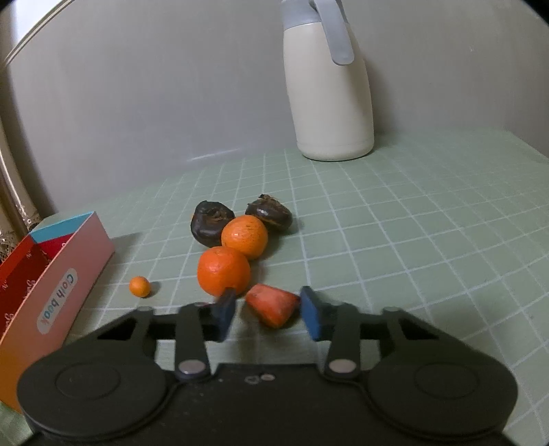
How far would I have to move to get from the colourful box near (69, 274) to the cream thermos jug near (329, 93) in a straight line?
a) 37.3 cm
b) 20.5 cm
Answer: a
How much depth separates the surface at (406, 224) from the cream thermos jug near (329, 93)?
a) 35.2 cm
b) 8.8 cm
c) 22.2 cm
d) 14.0 cm
Answer: b
Would you say the colourful box near (69, 274) lies more than 11 cm from where the camera is?
a) Yes
b) No
Answer: a
How long would a straight line from the tiny kumquat near (140, 285) to the surface at (104, 178) be?
a) 46.8 cm
b) 78.1 cm
Answer: a
How far back from the lens is the tiny kumquat near (140, 285)?
a) 12.7 cm
b) 19.4 cm
Answer: b
From the camera's viewpoint, is the surface at (441, 139) closer in than the surface at (433, 214)?
a) Yes
b) No
Answer: b
